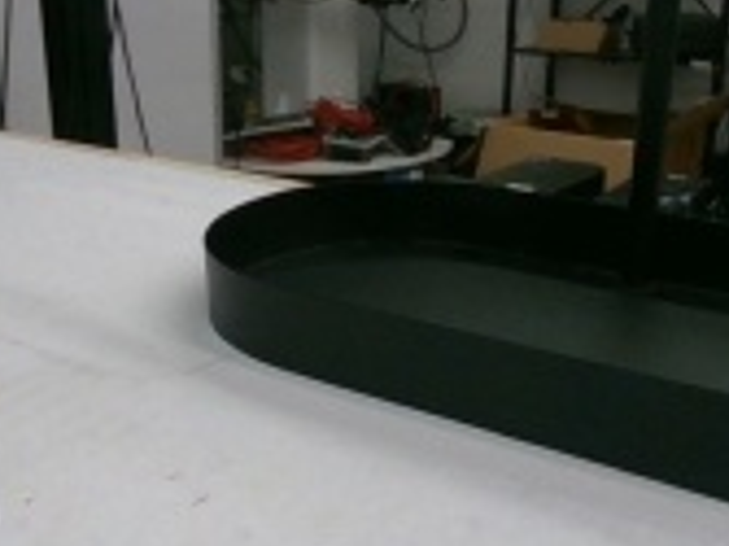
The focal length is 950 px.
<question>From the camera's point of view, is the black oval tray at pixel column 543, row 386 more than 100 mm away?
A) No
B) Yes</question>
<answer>B</answer>
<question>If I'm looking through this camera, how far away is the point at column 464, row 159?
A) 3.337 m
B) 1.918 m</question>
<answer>A</answer>
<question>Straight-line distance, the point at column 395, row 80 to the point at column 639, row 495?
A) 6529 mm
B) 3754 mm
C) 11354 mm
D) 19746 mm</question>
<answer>B</answer>
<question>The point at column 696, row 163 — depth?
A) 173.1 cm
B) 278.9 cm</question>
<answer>B</answer>
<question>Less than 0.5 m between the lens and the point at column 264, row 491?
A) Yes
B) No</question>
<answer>A</answer>
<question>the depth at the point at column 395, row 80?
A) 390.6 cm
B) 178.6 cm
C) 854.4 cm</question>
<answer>A</answer>
